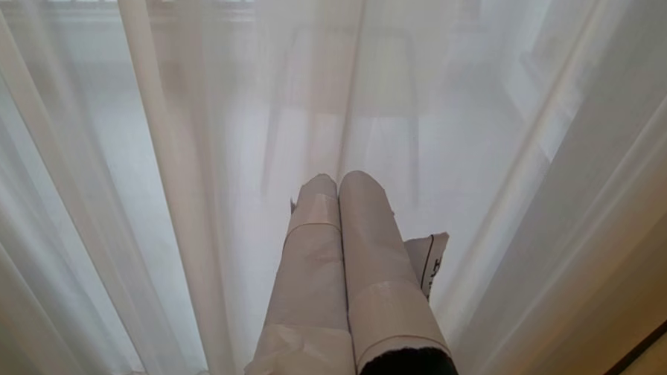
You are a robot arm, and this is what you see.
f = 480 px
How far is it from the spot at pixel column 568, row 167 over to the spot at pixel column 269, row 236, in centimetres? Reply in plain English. Between the spot at pixel column 568, row 167 and the spot at pixel column 269, row 236, the distance is 40.3 centimetres.
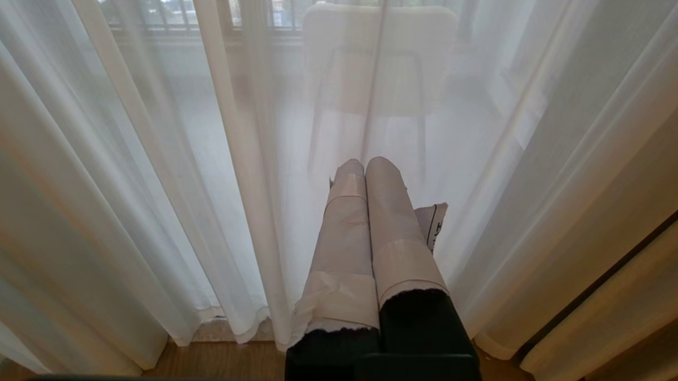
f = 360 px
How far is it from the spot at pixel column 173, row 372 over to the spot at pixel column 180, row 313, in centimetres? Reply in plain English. Between the spot at pixel column 173, row 372 and the spot at pixel column 180, row 313, the distance is 18.7 centimetres.
